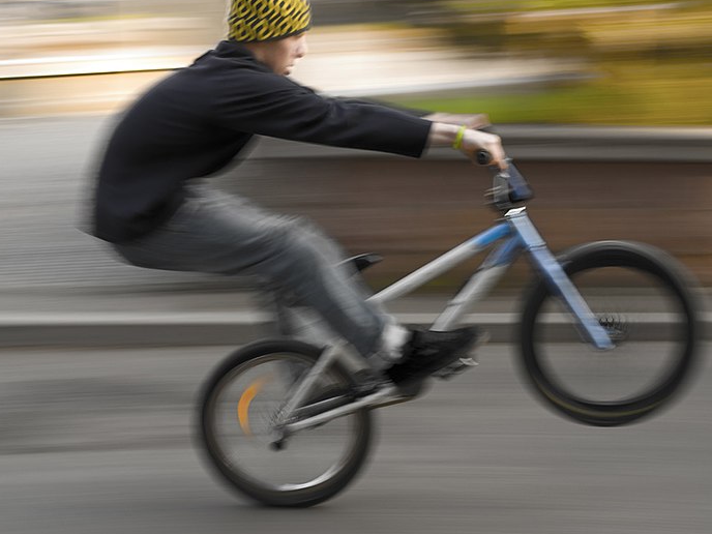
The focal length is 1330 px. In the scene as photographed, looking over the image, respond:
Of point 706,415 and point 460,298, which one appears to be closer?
point 460,298

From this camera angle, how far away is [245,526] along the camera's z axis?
4.47 m

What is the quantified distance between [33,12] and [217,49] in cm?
1089

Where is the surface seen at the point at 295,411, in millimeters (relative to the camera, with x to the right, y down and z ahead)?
(-208, 497, 4569)

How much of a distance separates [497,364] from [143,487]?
2.07 meters

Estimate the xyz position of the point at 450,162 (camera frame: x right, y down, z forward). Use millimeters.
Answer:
(520, -571, 7295)

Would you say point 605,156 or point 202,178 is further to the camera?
point 605,156

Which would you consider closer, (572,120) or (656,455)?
(656,455)

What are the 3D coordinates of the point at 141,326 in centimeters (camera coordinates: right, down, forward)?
(-108, 30, 668)

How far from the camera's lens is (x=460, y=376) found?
6066 millimetres

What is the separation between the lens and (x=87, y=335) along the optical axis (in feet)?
21.9

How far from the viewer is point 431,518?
4424 mm

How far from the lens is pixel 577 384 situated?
4758mm

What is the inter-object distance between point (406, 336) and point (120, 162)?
1.12 metres

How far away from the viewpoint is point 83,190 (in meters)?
9.81

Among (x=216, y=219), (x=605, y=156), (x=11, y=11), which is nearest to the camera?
(x=216, y=219)

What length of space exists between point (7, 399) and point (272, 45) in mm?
2409

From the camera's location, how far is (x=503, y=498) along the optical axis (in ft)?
15.0

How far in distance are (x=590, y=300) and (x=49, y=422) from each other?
2367 mm

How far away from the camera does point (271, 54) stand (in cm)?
439

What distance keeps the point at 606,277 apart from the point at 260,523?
4.81 ft

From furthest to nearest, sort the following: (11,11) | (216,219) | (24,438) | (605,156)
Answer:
(11,11) → (605,156) → (24,438) → (216,219)

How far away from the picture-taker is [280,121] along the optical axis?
4223mm
